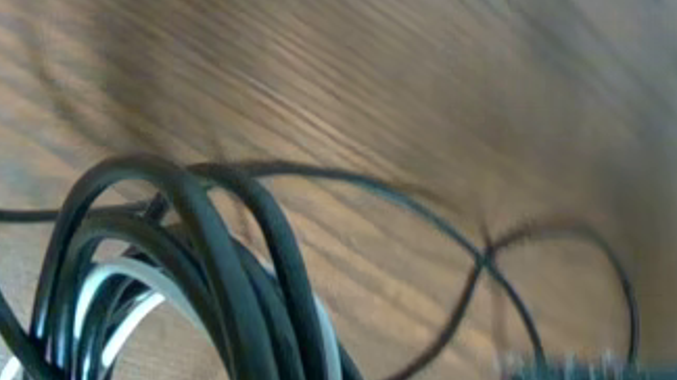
Of point (502, 57) and point (65, 168), the more distant from the viewpoint is point (502, 57).
Of point (209, 124) and point (496, 351), the more distant from the viewpoint is point (496, 351).
Point (496, 351) and point (502, 57) sit about 178 millimeters from each other.
From the viewpoint of this photo, point (444, 176) is 394 millimeters away.
In camera coordinates, point (404, 299) has a depth of 381 millimeters.
distance from point (65, 168) to point (444, 176) is roughly 206 millimeters
